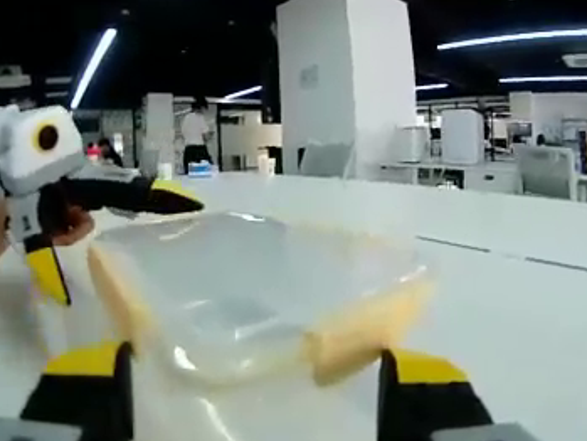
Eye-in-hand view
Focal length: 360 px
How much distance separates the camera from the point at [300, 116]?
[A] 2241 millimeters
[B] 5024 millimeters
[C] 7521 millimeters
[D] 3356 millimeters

[D] 3356 millimeters

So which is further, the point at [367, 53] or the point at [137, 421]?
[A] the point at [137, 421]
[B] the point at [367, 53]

[B] the point at [367, 53]

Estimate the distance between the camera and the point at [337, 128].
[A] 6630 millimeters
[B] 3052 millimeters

[B] 3052 millimeters

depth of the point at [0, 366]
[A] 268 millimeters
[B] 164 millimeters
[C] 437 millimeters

[B] 164 millimeters

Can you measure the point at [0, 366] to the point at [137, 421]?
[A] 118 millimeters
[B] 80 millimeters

[A] 118 millimeters

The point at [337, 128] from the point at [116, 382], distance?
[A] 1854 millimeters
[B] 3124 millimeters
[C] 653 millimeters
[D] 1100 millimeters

[B] 3124 millimeters

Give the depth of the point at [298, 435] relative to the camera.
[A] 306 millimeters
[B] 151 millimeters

[B] 151 millimeters

